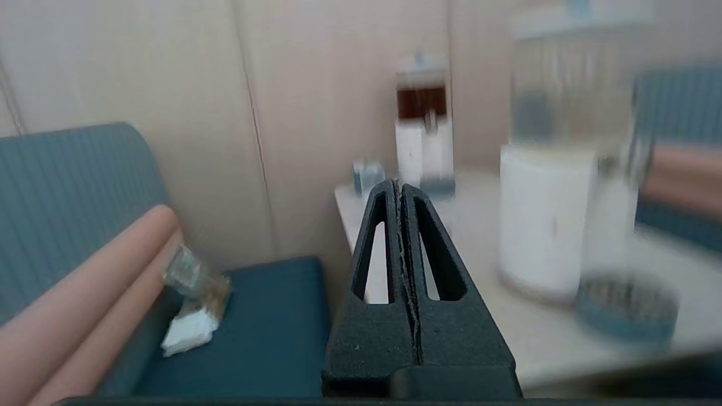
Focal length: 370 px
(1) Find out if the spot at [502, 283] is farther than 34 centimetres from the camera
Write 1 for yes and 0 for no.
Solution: 1
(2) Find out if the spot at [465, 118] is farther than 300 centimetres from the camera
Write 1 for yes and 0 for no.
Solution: 0
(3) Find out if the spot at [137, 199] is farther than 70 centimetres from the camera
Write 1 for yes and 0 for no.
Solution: 1
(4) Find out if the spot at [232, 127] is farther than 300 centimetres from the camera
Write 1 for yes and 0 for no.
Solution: 0
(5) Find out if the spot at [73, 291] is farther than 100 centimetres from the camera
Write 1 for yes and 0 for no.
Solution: 0
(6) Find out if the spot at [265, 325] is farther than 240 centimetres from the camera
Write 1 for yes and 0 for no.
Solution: 0
